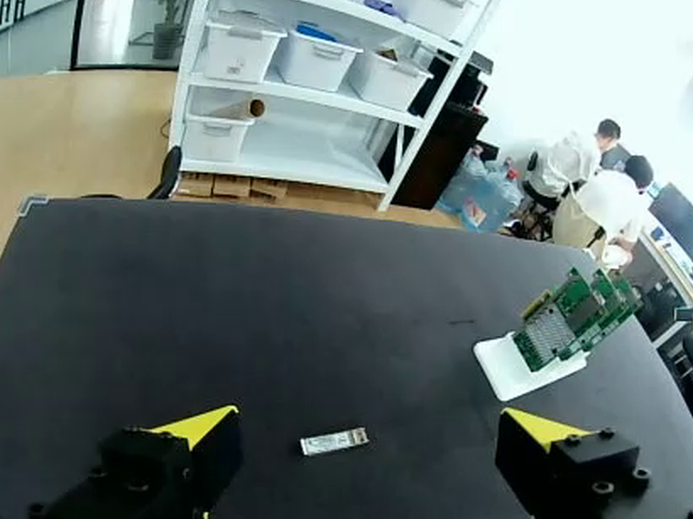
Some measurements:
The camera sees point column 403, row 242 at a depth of 0.50 m.
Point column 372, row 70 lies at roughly 1.36 m from the camera.
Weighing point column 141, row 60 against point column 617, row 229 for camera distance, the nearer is point column 617, row 229.
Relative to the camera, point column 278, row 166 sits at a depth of 1.60 m.
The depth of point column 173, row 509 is 0.06 m.
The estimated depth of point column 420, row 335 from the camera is 0.39 m.
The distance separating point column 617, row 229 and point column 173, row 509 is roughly 2.34 m.
